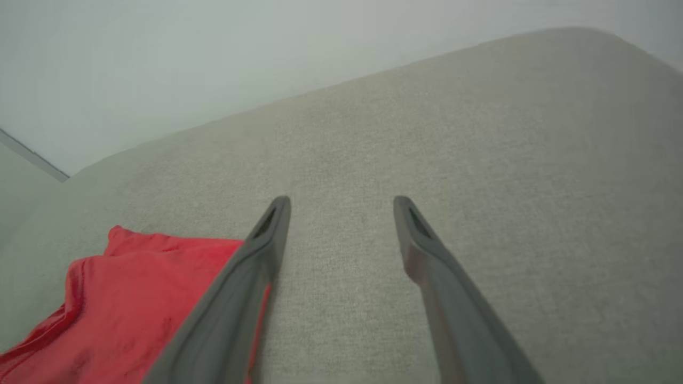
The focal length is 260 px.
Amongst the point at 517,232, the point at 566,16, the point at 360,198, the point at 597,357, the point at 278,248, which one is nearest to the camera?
the point at 278,248

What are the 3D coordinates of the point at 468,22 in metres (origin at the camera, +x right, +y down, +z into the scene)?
(0.249, -0.324, 0.504)

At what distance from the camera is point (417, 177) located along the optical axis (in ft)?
0.794

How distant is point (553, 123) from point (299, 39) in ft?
1.575

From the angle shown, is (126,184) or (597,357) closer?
(597,357)

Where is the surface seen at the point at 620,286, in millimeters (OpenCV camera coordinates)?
(172, 61, 152)

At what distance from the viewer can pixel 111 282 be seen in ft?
0.784

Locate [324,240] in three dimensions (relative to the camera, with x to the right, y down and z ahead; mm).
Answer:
(-14, 45, 228)

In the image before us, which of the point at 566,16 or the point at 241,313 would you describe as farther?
the point at 566,16

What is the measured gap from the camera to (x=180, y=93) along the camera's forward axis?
0.632 metres

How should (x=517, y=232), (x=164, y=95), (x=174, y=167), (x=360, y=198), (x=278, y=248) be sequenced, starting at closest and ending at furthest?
(x=278, y=248)
(x=517, y=232)
(x=360, y=198)
(x=174, y=167)
(x=164, y=95)

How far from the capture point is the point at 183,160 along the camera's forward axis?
407 mm

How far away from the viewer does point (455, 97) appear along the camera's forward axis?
11.98 inches

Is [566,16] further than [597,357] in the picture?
Yes

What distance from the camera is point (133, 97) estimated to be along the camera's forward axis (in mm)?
648

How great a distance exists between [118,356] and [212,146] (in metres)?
0.294

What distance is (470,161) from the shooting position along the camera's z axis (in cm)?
23.7

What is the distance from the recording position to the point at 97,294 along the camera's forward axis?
23.5 centimetres

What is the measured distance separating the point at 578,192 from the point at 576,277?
69 mm

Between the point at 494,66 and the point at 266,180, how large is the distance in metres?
0.319

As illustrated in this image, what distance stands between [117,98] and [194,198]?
56.8 cm

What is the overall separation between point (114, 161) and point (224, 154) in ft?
1.078

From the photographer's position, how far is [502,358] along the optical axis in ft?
0.172
